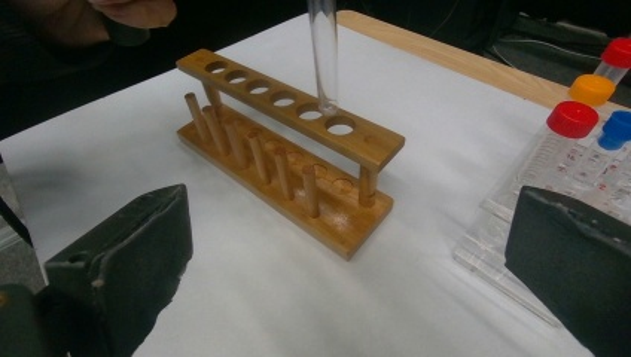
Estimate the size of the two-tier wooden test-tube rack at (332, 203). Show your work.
True span ~ 25.2 cm
Opposite edges: (180, 60), (390, 209)
Span in the image = sqrt((390 - 180)**2 + (209 - 60)**2) = 257 px
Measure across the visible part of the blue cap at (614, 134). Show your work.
True span ~ 2.2 cm
Opposite edges: (614, 112), (614, 149)
Span in the image = 149 - 112 = 37 px
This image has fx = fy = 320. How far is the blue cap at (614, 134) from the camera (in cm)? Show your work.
Distance = focal length * true span / span in the image = 320 * 2.2 / 37 = 19.0 cm
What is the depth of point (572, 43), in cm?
163.7
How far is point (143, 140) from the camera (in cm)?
38.0
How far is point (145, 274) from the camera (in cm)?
6.7
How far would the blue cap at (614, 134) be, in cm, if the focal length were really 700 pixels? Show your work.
Distance = focal length * true span / span in the image = 700 * 2.2 / 37 = 41.6 cm
